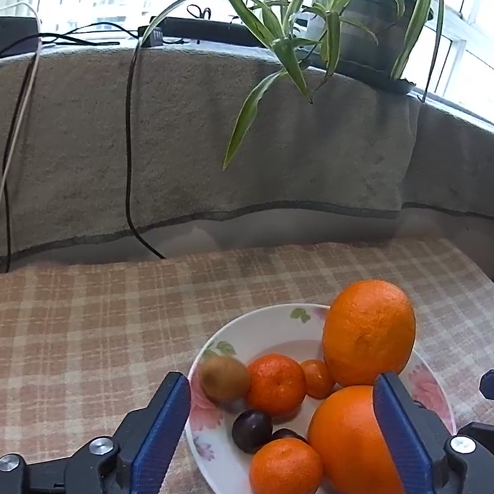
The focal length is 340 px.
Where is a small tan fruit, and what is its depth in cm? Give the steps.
Location: (225, 379)
Endpoints: (201, 386), (248, 370)
Apparent size = sqrt((248 - 201)^2 + (386 - 370)^2) = 50 px
Physical size: about 2.9 cm
Distance = focal length * physical size / apparent size = 340 * 2.9 / 50 = 19.7 cm
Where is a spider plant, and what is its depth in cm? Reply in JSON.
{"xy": [274, 29], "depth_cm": 17.5}
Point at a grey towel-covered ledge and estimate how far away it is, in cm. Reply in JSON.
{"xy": [370, 153], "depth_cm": 34.4}
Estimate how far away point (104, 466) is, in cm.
6.6
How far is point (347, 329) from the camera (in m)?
0.194
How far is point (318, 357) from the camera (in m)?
0.254
